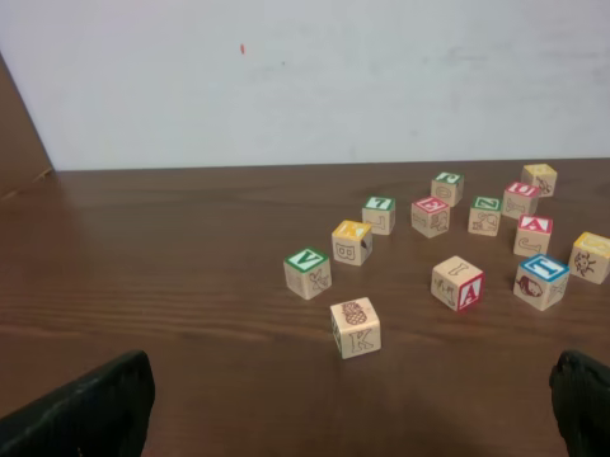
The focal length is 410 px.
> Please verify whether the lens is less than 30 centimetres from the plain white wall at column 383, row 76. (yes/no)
no
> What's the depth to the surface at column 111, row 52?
60.5 centimetres
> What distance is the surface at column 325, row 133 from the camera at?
60.7 centimetres
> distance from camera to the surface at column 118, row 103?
64.3 centimetres
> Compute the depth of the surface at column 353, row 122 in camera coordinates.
59.0 centimetres
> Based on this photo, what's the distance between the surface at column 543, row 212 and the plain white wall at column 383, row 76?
27.1 centimetres
